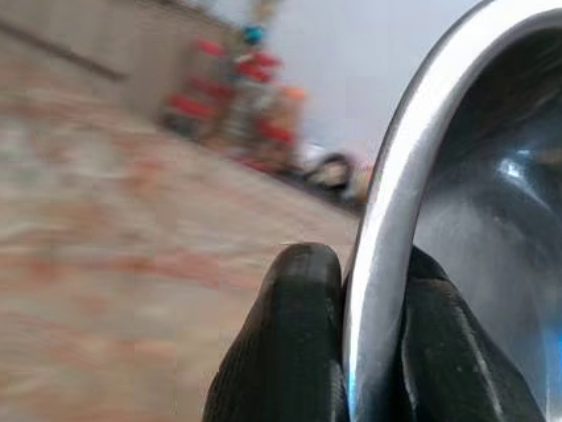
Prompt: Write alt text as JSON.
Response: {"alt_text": "Black gripper fingers holding the rim of a shiny metal bowl, with a mottled surface and colorful items blurred behind."}

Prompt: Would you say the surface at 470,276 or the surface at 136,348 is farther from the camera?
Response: surface at 136,348

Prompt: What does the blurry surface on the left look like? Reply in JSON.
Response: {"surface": "mottled beige and reddish-brown, like a stone countertop"}

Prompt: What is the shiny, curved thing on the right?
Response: A metal bowl

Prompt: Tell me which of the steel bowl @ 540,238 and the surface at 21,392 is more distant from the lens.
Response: surface at 21,392

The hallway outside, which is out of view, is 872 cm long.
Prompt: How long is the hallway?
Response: The hallway is 872 cm long.

